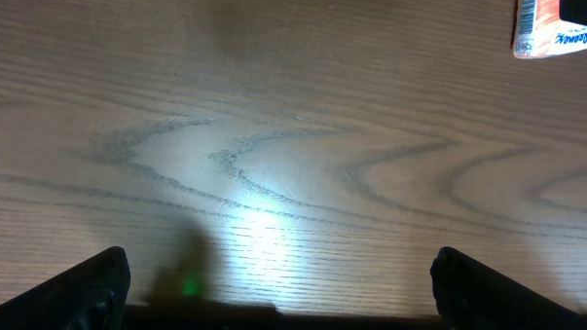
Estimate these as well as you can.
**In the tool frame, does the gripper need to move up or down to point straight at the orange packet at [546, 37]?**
Up

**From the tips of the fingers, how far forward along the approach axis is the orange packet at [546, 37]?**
0.189 m

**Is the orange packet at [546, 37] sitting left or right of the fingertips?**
Right

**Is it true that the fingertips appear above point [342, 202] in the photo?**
No

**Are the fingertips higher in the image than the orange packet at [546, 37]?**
No

